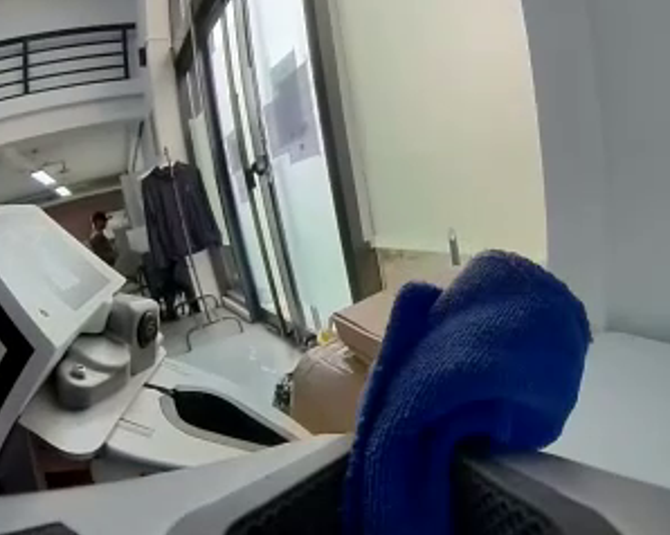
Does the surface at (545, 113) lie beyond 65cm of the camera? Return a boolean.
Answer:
false
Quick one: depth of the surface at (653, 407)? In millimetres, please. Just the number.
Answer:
239
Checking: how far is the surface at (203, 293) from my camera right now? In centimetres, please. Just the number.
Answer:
327.9
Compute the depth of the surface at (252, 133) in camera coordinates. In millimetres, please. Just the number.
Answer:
1889
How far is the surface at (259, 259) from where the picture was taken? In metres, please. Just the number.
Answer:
2.470
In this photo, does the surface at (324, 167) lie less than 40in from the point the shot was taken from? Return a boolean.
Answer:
false
